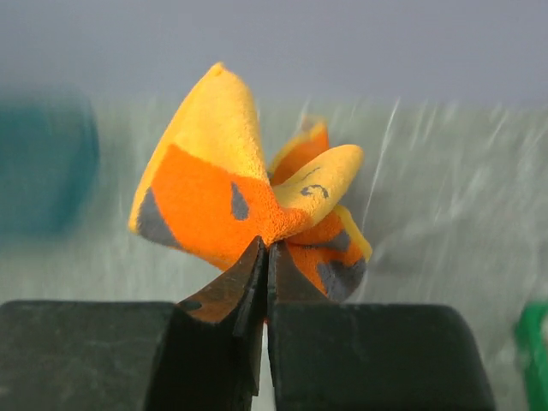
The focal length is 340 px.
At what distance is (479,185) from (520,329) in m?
0.206

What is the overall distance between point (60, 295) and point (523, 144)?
2.443 feet

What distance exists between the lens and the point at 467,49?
1.531 ft

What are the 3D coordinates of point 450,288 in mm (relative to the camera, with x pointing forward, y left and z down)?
(438, -223, 111)

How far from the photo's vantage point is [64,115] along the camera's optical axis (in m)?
0.543

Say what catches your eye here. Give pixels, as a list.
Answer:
- towel (224, 188)

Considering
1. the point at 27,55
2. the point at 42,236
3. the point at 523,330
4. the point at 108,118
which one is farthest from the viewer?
the point at 108,118

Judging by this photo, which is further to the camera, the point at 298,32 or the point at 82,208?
the point at 82,208

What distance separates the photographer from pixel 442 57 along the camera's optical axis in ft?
1.583

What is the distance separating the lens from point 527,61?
1.561 ft

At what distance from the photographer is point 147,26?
18.67 inches

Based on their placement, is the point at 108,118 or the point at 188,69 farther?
the point at 108,118

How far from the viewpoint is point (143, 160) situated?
587mm

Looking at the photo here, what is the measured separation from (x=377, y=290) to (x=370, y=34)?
1.141ft

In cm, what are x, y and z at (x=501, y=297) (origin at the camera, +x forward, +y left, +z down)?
(42.7, -28.3, 12.0)

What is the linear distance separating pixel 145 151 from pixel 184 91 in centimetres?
12.7

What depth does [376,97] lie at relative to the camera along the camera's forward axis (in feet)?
1.836

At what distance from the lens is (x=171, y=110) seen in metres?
0.627
